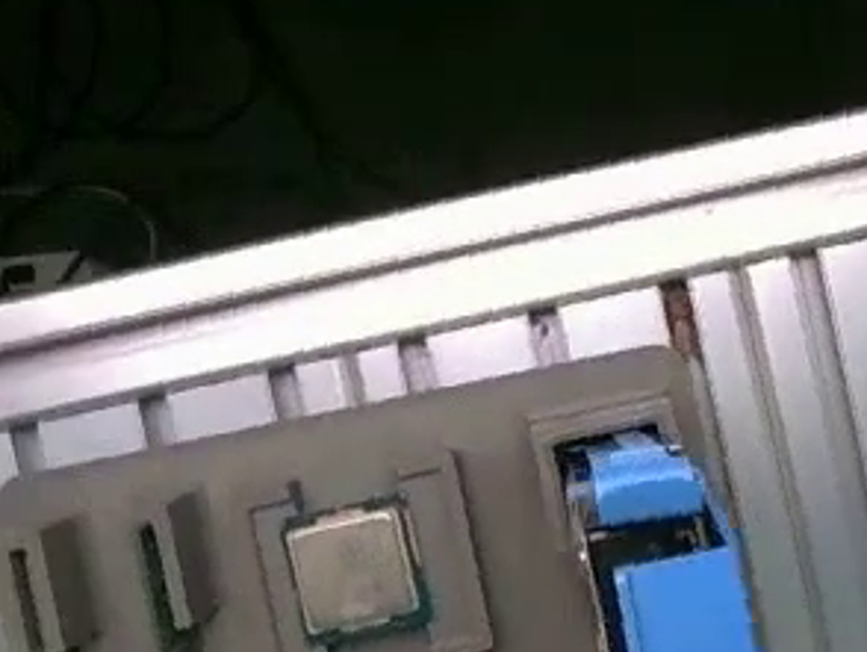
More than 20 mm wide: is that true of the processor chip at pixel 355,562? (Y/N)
Y

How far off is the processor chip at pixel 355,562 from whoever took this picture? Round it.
13 in

